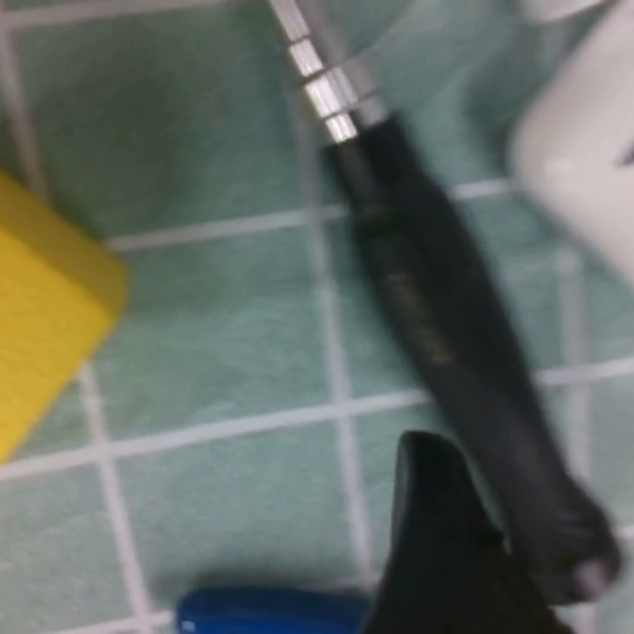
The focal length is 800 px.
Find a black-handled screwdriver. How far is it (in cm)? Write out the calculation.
Position in the image: (419, 254)
Edge pixels: (387, 321), (488, 273)
Size in pixels = √((488 - 387)² + (321 - 273)²) = 112 px
Real size ≈ 1.9 cm
Distance from the camera = focal length × real size / size in pixels = 800 × 1.9 / 112 = 13.6 cm
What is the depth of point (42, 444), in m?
0.153
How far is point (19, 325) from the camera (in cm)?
10.9
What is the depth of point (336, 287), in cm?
15.1
